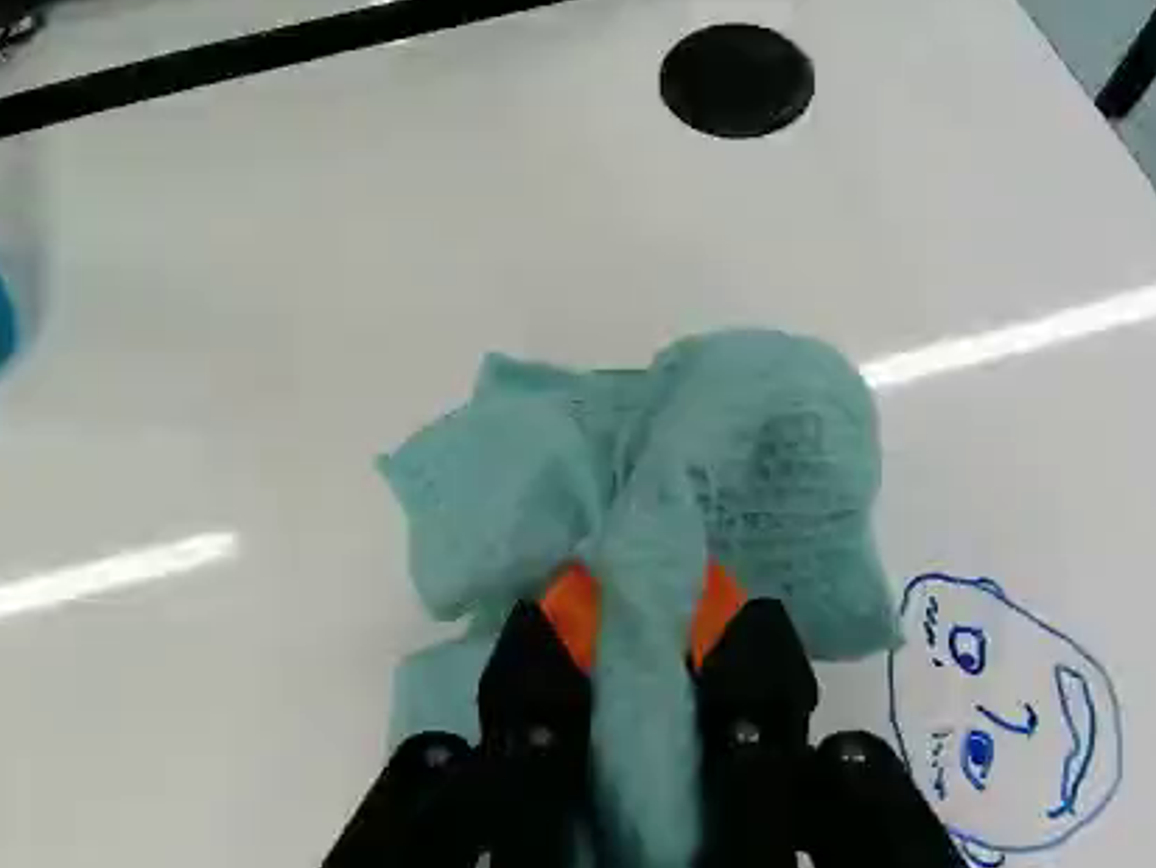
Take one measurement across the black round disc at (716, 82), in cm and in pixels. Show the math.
Real size ≈ 8.8 cm
Edge pixels: (661, 82), (813, 82)
Size in pixels = 813 − 661 = 152 px
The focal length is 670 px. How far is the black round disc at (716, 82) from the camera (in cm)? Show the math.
Depth = focal length × real size / size in pixels = 670 × 8.8 / 152 = 38.8 cm
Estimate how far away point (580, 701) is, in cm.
12.4
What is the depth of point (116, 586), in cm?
28.7
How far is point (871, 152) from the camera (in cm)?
37.2
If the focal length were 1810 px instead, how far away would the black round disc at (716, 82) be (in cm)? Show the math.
Depth = focal length × real size / size in pixels = 1810 × 8.8 / 152 = 104.8 cm
